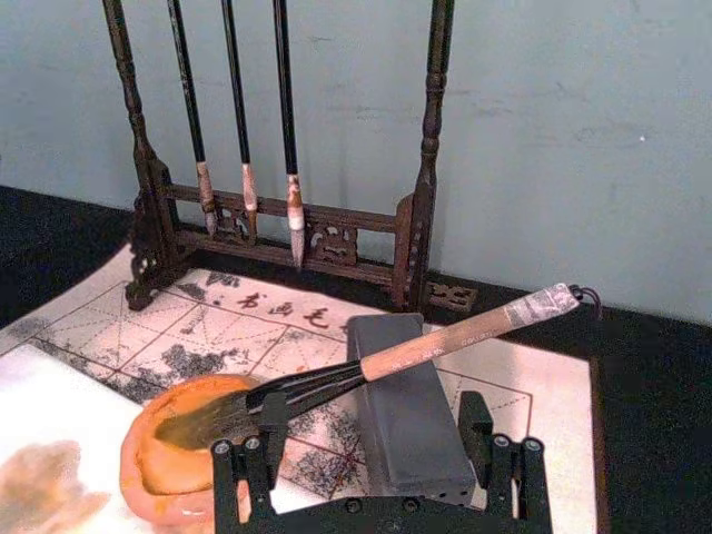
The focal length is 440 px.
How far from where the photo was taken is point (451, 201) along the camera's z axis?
43.2 centimetres

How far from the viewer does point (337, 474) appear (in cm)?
26.5

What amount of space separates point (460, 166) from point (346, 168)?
118 millimetres

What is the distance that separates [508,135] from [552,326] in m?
0.173

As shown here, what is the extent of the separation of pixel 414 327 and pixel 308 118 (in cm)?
26.6

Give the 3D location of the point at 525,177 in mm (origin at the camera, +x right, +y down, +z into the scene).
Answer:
(154, -81, 391)

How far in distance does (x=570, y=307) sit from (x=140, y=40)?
515 mm

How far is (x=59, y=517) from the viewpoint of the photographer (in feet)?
0.809

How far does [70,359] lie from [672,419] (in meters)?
0.455

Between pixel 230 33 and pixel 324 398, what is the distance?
0.809 ft

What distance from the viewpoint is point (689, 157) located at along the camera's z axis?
33.5 centimetres

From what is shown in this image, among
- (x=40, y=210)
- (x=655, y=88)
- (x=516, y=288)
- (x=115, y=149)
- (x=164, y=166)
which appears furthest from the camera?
(x=40, y=210)

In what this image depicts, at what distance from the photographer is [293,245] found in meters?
0.354

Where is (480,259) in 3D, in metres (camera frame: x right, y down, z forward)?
(0.130, -0.008, 0.451)

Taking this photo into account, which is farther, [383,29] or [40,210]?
[40,210]

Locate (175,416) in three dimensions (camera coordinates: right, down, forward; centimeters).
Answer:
(-11.4, 9.5, 27.8)

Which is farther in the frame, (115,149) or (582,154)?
(115,149)

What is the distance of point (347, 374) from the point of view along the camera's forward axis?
23.9 centimetres

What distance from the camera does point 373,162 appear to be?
0.444 metres

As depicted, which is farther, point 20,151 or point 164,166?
point 20,151

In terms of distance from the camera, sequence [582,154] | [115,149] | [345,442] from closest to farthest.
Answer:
1. [345,442]
2. [582,154]
3. [115,149]

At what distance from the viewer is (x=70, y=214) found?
0.616 meters

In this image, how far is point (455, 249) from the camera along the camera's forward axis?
1.497 ft
